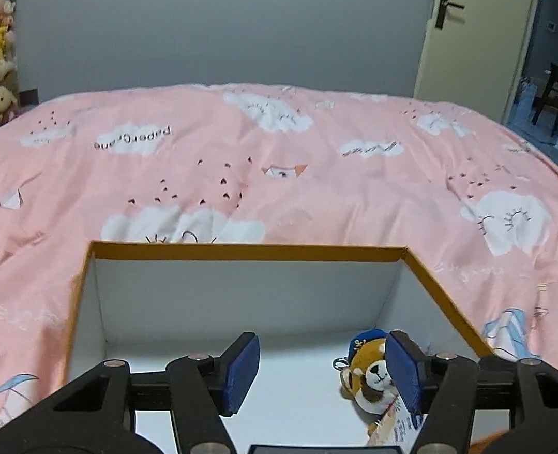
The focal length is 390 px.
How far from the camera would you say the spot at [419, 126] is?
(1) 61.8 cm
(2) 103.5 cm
2
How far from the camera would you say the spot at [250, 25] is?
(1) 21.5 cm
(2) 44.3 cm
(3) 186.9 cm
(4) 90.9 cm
3
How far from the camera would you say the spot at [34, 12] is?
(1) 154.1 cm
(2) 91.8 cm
1
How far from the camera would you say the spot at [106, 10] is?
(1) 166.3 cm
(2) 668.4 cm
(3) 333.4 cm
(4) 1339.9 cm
1
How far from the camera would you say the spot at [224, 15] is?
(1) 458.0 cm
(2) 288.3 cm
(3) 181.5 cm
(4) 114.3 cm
3
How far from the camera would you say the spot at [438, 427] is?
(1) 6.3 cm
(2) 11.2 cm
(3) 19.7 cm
1
